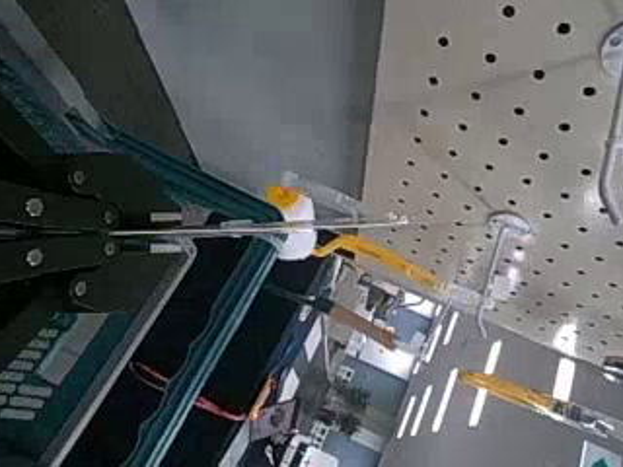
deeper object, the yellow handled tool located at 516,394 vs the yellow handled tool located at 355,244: the yellow handled tool located at 516,394
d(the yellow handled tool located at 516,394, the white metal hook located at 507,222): 20.6 centimetres
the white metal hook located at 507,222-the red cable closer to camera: the white metal hook
